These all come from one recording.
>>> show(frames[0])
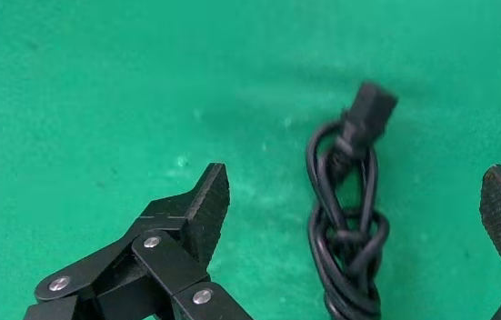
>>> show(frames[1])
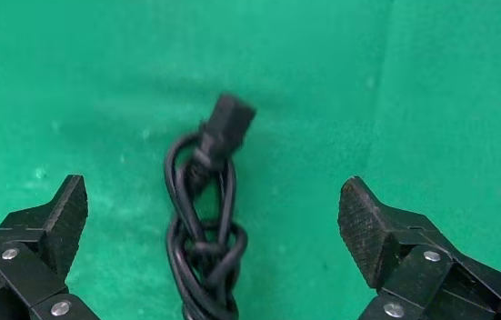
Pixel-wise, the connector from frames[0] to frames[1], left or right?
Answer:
left
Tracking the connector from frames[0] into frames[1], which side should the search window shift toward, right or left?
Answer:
left
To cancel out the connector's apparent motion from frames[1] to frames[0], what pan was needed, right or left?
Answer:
right
